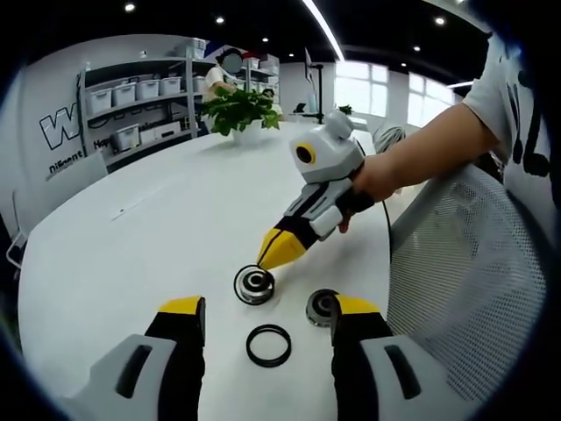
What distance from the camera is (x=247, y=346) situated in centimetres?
14.8

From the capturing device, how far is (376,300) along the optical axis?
0.188m

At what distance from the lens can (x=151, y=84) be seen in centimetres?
137.3

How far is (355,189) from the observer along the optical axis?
199 mm

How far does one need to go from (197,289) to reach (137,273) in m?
0.115

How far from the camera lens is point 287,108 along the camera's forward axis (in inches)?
189.69

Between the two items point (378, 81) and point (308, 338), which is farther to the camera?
point (378, 81)

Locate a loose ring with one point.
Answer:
(268, 345)

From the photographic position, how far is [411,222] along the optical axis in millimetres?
268

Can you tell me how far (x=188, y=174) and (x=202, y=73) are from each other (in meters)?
2.977

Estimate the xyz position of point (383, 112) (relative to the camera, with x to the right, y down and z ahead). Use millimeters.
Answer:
(3001, -2834, 4002)

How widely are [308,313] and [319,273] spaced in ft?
0.228

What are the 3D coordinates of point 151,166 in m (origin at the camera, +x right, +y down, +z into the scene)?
(-0.572, -0.217, 0.687)

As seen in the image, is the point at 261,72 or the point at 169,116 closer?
the point at 169,116

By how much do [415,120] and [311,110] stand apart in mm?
4214

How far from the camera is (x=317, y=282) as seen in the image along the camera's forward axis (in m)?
0.219

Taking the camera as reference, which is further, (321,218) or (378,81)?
(378,81)

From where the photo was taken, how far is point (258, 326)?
168 millimetres
